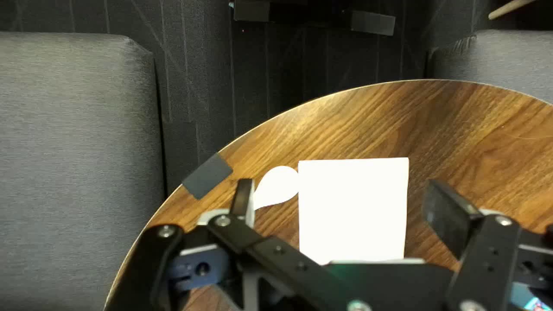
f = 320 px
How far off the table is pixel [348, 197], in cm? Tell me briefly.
Its height is 0.0 centimetres.
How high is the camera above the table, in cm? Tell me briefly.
The camera is at 33.4 centimetres.
